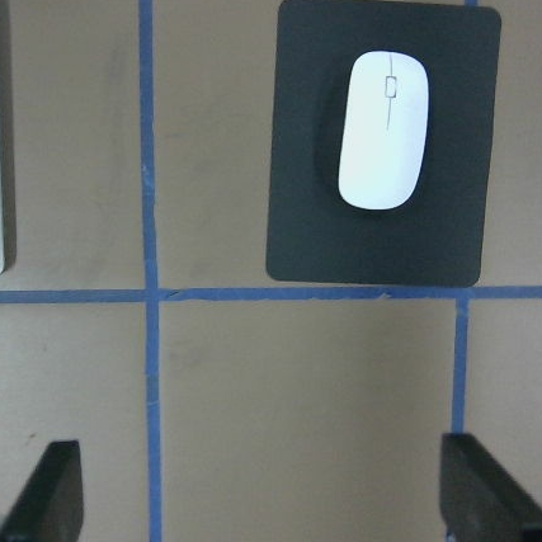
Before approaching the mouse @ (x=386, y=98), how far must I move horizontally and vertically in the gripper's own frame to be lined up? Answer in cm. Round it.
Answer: right 11 centimeters, up 13 centimeters
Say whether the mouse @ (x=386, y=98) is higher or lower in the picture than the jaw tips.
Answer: higher
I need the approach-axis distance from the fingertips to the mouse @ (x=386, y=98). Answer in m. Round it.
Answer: approximately 0.27 meters
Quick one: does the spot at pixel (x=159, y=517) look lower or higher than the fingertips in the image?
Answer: lower
